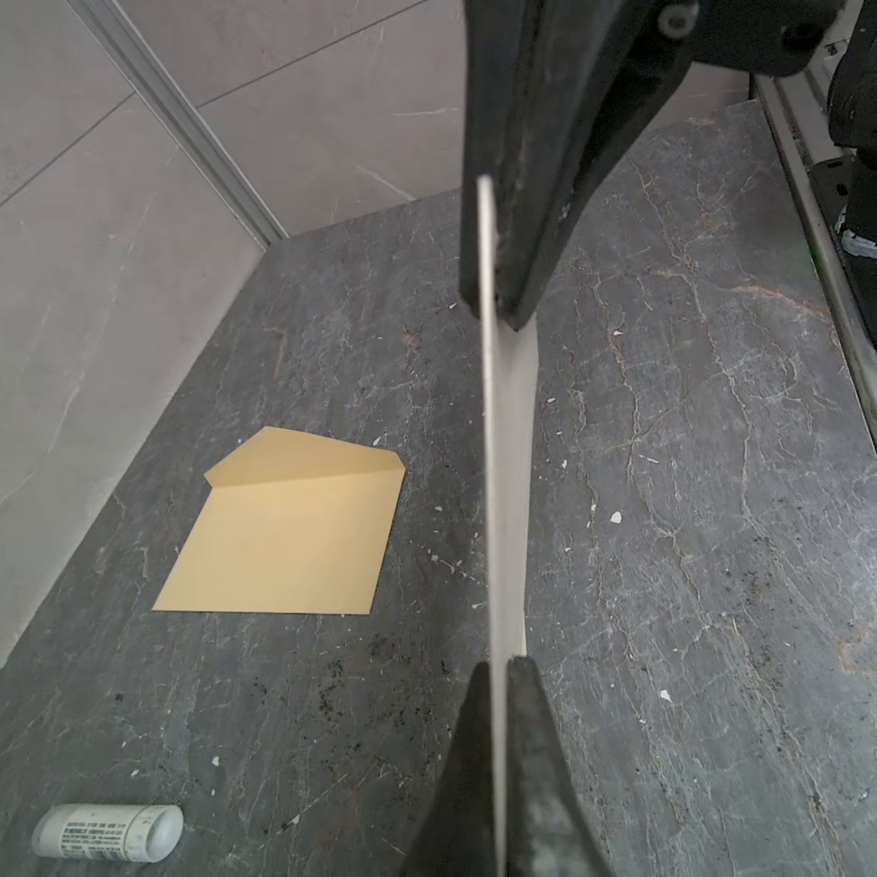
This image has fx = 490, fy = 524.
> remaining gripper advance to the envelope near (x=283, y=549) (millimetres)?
254 millimetres.
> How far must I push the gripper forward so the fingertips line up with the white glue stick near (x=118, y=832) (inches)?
3.8 inches.
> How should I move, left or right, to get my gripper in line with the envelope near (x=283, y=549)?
Left.
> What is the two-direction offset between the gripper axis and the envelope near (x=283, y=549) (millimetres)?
Left by 177 millimetres; down by 184 millimetres.
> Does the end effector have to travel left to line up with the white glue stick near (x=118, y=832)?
Yes.
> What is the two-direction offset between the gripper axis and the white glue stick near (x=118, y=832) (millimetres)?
Left by 226 millimetres; down by 248 millimetres.
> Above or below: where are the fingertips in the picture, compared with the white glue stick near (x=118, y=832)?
Above.
